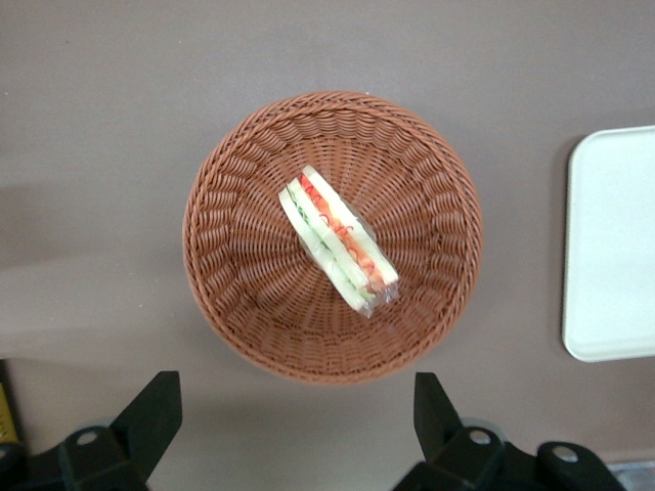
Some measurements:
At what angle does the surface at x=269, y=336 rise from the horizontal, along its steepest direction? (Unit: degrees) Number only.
59

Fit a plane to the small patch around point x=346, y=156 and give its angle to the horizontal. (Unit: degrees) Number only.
9

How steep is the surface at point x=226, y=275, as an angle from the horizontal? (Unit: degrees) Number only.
62

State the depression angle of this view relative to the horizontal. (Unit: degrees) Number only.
78

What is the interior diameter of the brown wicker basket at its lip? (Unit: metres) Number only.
0.274

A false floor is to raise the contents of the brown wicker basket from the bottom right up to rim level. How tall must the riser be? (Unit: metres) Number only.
0.045

